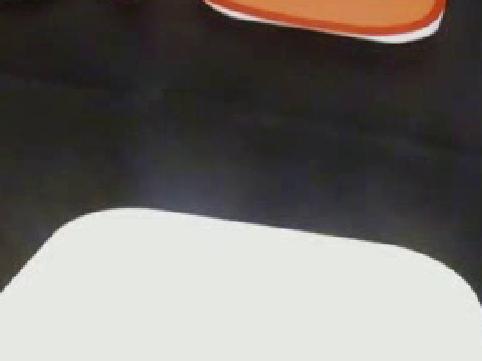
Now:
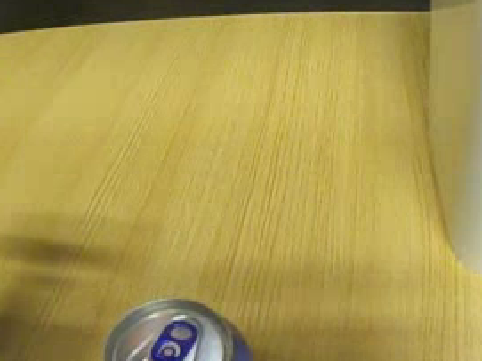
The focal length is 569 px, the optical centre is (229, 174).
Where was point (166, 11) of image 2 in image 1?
out of view
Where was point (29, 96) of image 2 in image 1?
out of view
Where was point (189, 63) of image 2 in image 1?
out of view
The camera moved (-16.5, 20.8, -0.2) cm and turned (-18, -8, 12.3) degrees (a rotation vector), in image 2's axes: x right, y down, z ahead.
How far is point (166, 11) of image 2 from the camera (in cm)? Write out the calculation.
Same point in image 1: out of view, so can't triangulate
Depth by eye ≈ 64.1 cm
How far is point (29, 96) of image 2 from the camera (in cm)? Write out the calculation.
Same point in image 1: out of view, so can't triangulate
Depth by eye ≈ 56.3 cm
